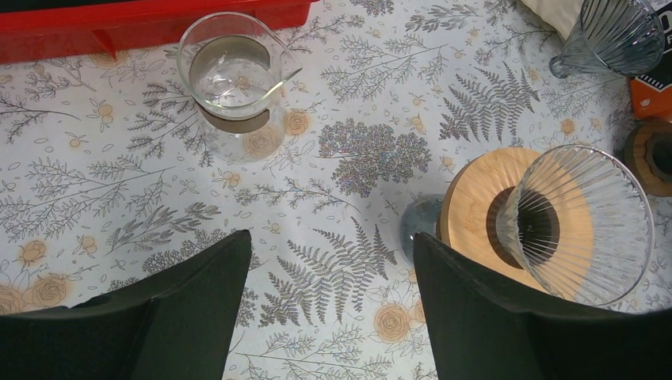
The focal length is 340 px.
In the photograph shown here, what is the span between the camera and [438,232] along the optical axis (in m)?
0.259

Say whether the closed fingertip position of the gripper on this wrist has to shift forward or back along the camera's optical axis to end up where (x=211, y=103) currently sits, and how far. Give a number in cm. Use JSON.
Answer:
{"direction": "forward", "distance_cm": 8.5}

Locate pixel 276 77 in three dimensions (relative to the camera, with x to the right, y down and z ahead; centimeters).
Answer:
(-4.7, -9.0, 26.2)

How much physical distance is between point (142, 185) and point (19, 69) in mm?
162

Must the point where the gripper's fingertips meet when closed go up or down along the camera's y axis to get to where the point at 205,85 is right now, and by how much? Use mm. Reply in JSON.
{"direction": "up", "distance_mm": 99}

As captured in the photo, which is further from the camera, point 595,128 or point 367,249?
point 595,128

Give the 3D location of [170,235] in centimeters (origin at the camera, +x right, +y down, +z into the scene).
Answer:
(-16.4, 4.1, 33.2)

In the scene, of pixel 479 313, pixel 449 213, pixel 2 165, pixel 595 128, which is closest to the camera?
pixel 479 313

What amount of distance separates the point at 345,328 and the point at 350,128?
214 mm

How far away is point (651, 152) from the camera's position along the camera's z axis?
42.6 cm

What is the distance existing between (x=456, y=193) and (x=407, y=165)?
0.153m

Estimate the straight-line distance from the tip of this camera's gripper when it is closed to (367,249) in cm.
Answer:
22.4

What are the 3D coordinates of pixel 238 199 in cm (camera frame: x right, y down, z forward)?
(-10.2, 0.5, 34.9)

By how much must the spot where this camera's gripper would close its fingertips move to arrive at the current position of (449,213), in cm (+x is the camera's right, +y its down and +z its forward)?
(8.0, -0.5, 8.7)

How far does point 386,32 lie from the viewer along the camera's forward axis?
1.344 feet

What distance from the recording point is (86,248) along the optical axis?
317 mm

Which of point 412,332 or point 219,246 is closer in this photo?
point 219,246

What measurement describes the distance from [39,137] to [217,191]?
173 millimetres

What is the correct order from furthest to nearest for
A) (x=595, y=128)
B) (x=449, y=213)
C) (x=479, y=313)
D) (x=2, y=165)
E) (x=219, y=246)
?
(x=595, y=128), (x=2, y=165), (x=449, y=213), (x=219, y=246), (x=479, y=313)

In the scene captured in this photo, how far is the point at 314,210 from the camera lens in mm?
362

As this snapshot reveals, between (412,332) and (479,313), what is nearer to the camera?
(479,313)

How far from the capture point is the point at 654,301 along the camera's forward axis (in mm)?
425

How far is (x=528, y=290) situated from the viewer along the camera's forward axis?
8.4 cm

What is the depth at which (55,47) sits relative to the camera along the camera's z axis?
0.314 metres

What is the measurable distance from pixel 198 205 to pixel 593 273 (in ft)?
1.118

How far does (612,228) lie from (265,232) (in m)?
0.290

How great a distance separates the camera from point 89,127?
0.332 meters
